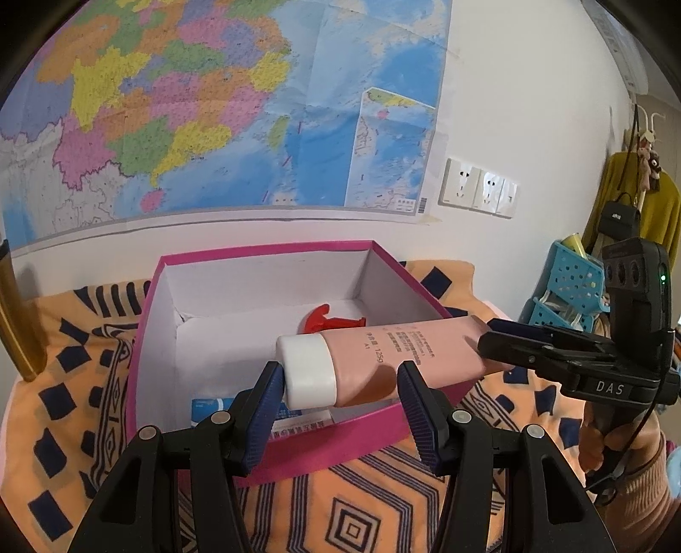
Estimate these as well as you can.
Question: Is point (x=365, y=221) nearer to the camera than point (x=367, y=432), or the other way round?
Answer: Point (x=367, y=432)

Question: closer one? point (x=318, y=141) / point (x=287, y=341)
Answer: Point (x=287, y=341)

Question: What distance is the pink box seen at (x=298, y=451) from the camera at? In mm, please.
Answer: 151 mm

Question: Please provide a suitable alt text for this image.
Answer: A handheld gripper holds a tube with a white cap above an open box, with a colorful map on the wall behind.

Question: Tell me if point (x=543, y=358) is nearer to the camera than 73 mm. Reply YES or NO.
Answer: NO

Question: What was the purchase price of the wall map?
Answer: The photo cannot show its price.

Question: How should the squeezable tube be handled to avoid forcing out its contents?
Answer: Grip it gently, without squeezing.

